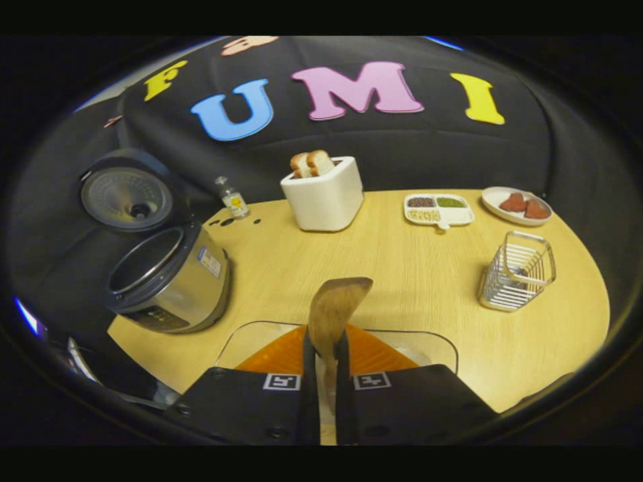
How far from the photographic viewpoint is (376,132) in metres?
0.55

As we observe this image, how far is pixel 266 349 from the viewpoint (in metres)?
0.10

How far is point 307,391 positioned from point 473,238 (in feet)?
1.36

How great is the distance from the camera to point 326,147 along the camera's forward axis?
634mm

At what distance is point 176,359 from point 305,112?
2.837ft

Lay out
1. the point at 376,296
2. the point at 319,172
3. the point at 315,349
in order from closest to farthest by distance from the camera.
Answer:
the point at 315,349
the point at 376,296
the point at 319,172

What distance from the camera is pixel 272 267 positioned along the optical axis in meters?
0.39

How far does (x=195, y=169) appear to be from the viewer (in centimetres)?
70.7

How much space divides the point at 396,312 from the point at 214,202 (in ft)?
2.98

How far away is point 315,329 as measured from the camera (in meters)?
0.11

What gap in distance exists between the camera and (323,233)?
17.68 inches

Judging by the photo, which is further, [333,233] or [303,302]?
[333,233]

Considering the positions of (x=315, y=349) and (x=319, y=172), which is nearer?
(x=315, y=349)

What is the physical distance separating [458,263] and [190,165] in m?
1.00

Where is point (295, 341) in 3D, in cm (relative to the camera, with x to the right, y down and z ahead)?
(-1.7, 7.1, 11.2)

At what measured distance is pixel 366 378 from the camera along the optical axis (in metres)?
0.07

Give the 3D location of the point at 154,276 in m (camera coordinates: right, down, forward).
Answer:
(-0.237, 0.049, 0.202)

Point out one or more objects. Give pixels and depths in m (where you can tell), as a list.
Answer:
- small bottle (232,198): 0.623 m
- white toaster (326,194): 0.396 m
- wooden table (416,268): 0.300 m
- cooker (169,281): 0.214 m
- divided dish (438,209): 0.416 m
- plate (494,198)
